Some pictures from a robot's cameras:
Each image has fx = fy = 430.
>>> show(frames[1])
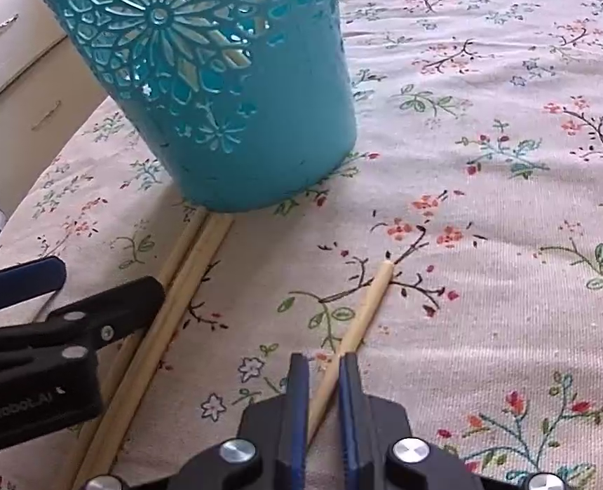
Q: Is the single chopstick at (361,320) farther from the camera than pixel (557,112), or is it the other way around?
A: pixel (557,112)
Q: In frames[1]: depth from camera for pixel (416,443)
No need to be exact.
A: 8 centimetres
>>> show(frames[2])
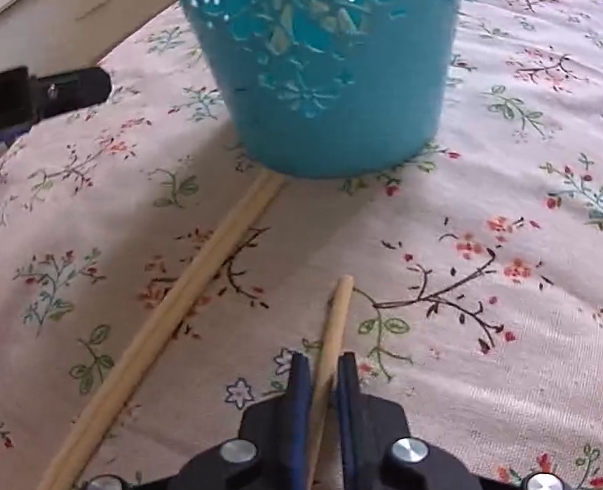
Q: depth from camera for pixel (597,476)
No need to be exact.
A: 9 centimetres
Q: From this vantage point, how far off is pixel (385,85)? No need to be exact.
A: 14 centimetres
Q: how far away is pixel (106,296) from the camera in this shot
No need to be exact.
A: 16 centimetres
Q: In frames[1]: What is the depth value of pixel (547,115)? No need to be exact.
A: 18 centimetres
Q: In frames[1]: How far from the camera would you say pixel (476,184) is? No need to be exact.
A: 16 centimetres
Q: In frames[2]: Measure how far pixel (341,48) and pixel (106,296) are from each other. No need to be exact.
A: 13 centimetres
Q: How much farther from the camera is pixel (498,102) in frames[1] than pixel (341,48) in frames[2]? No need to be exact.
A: 7 centimetres
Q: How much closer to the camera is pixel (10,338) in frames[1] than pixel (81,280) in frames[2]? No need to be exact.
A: 6 centimetres
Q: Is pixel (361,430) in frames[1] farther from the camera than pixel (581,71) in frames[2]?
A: nope
